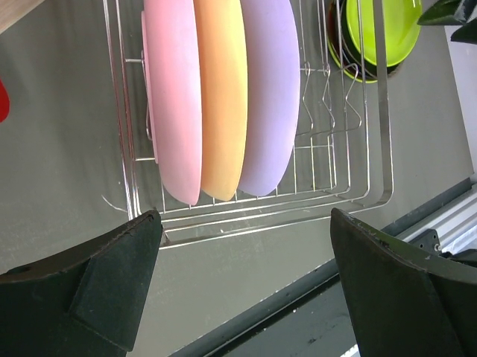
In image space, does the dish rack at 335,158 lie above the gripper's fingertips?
yes

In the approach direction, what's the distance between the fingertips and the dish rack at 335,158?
24.3 cm

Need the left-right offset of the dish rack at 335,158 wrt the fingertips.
14.5 cm right

